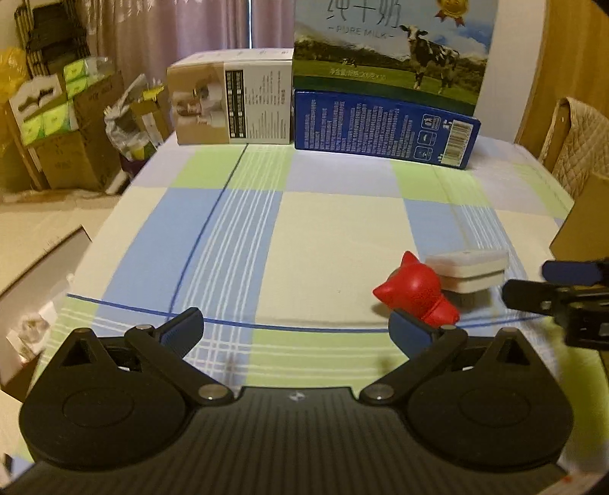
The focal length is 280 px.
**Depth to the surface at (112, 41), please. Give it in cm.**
99.5 centimetres

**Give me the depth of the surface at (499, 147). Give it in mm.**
474 millimetres

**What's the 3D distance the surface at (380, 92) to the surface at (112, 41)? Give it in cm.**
156.1 centimetres

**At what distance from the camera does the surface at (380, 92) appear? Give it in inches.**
12.8 inches

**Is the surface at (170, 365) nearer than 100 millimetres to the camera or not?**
yep

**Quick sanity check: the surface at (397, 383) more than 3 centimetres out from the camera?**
yep

